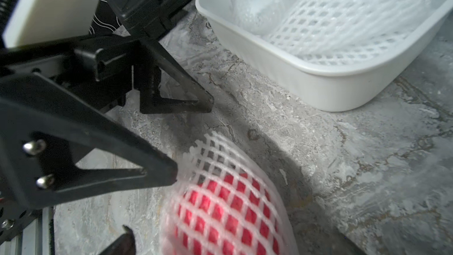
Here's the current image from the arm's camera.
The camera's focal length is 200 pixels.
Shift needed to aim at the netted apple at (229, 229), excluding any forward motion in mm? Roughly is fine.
3 mm left and 1 mm up
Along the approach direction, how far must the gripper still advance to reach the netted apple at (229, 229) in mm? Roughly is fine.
8 mm
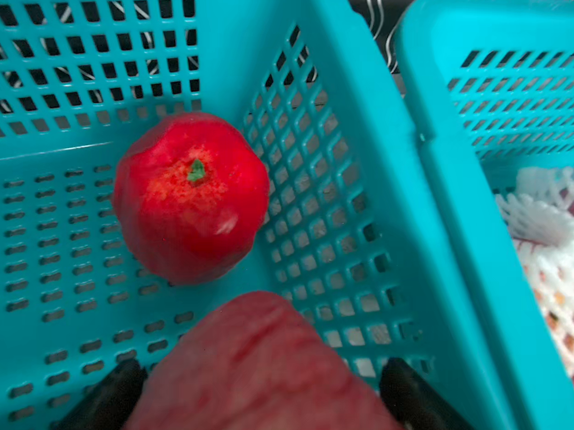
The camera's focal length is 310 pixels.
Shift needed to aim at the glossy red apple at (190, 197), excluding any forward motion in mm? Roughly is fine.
29 mm left and 38 mm up
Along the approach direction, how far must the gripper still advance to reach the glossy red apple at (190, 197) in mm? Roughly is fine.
43 mm
